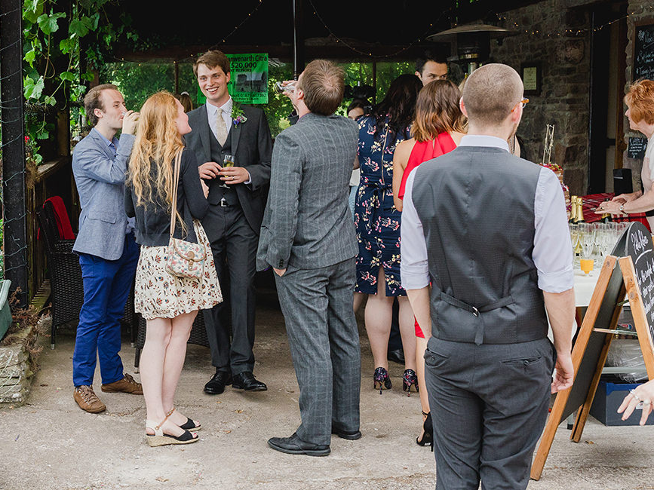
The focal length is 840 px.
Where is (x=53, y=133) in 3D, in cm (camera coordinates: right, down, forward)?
(-227, -93, 701)

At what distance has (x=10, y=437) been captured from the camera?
4052mm

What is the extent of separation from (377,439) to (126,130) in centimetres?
197

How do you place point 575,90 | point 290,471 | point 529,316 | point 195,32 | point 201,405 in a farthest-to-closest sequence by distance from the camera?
point 195,32
point 575,90
point 201,405
point 290,471
point 529,316

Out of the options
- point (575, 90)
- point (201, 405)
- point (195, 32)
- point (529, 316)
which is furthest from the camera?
point (195, 32)

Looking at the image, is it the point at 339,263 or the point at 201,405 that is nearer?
the point at 339,263

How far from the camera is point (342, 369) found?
3972 mm

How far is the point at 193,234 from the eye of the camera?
392 cm

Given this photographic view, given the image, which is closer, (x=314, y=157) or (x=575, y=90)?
(x=314, y=157)

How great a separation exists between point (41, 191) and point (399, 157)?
336cm

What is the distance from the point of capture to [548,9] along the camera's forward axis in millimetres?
8695

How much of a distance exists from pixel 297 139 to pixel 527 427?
1673mm

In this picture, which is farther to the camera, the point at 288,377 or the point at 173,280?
the point at 288,377

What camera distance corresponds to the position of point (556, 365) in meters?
2.65

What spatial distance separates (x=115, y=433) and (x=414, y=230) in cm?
226

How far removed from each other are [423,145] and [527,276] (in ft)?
5.04

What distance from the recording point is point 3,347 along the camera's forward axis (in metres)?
4.56

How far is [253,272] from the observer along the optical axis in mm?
4759

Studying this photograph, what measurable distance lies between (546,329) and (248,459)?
1794 millimetres

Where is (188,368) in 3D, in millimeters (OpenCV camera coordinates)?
(-867, 770, 5275)

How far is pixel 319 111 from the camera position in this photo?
374cm

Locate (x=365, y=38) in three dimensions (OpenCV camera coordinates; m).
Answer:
(0.51, -2.74, 11.14)

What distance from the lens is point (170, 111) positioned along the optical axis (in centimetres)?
379
